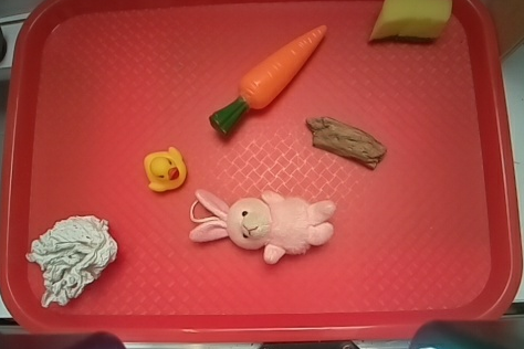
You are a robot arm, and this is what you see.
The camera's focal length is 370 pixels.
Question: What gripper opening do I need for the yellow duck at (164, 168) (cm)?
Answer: 3.0

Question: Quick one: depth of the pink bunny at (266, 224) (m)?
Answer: 0.259

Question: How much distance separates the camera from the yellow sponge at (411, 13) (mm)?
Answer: 281

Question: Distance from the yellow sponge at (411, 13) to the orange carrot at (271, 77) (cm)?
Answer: 12.5

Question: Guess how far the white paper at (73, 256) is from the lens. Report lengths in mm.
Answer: 277

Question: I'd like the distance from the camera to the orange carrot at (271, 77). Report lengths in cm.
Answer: 28.2

